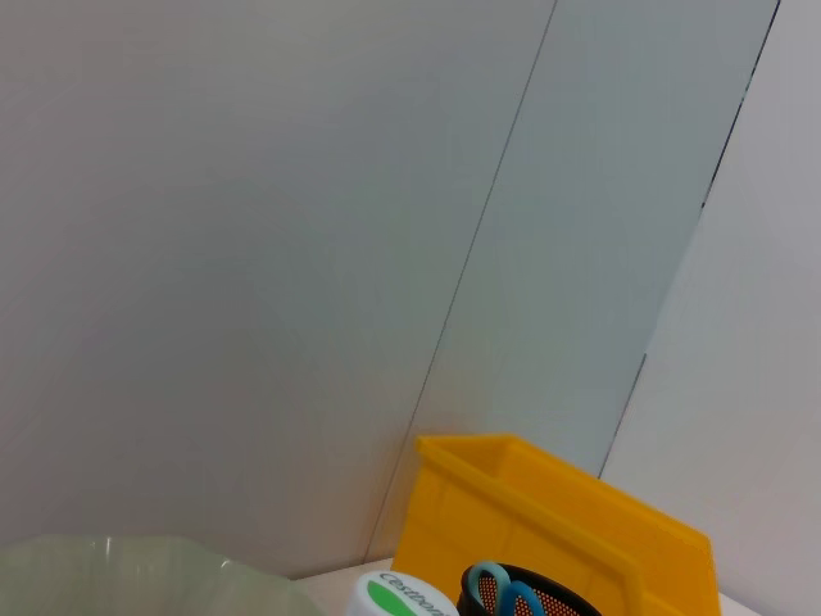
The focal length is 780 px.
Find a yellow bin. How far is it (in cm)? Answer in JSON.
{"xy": [552, 515], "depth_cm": 51.9}
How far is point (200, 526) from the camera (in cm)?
49.1
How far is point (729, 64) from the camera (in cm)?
84.1
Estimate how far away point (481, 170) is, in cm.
58.6
